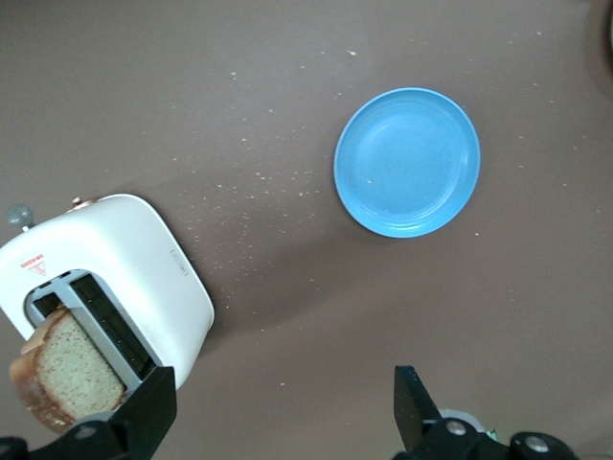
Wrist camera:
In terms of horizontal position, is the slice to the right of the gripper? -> No
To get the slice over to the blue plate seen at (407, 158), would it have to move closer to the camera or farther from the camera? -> farther
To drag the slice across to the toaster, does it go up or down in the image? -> up
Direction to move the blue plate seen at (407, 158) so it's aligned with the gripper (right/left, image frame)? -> left
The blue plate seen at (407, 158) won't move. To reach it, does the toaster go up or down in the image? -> up
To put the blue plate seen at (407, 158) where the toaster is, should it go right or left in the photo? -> left
